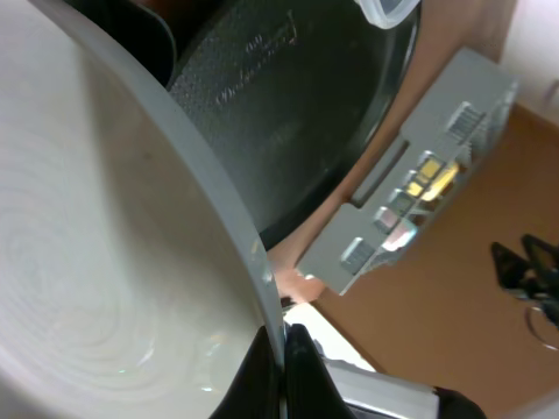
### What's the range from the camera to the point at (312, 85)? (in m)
About 0.354 meters from the camera.

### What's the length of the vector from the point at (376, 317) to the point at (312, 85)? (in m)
That's roughly 0.896 meters.

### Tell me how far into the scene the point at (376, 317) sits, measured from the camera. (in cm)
It's about 109.7 centimeters away.

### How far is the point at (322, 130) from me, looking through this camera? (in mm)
The point at (322, 130) sits about 429 millimeters away.

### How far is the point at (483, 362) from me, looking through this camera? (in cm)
Roughly 97.9 centimeters.

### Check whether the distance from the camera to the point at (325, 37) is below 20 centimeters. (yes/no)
no

